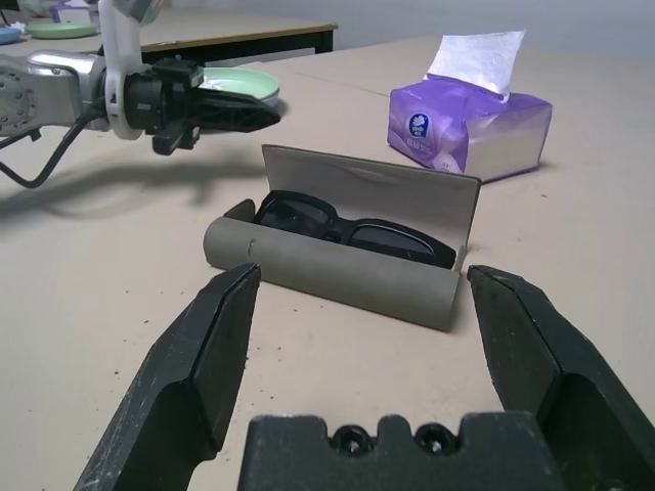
From the viewpoint of this photo, point 103,418 is 16.3 cm away.
When point 408,159 and point 449,421 are compared by distance to the camera, the closer is point 449,421.
Point 66,209 sits 31.0 cm from the camera.
Along the camera's viewing axis, point 514,237 is 28.1 cm out.
As far as I can tell, point 310,235 is 24.7 cm from the camera.
Looking through the camera, point 632,44 is about 111.1 cm away.
